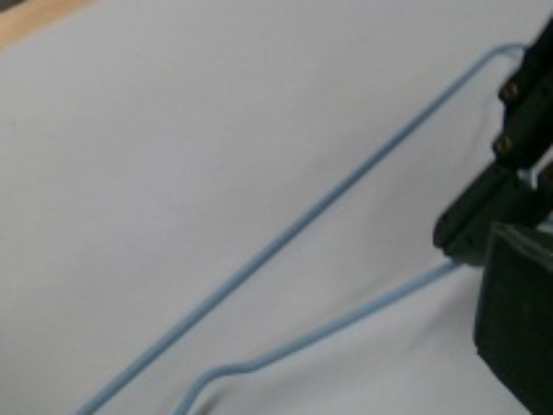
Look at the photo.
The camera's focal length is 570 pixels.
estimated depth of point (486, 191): 24.7 cm
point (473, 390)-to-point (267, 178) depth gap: 8.5 cm
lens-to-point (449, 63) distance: 42.4 cm
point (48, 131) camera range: 36.3 cm
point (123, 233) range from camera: 30.5 cm
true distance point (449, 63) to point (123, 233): 26.2 cm
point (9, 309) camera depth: 26.6 cm
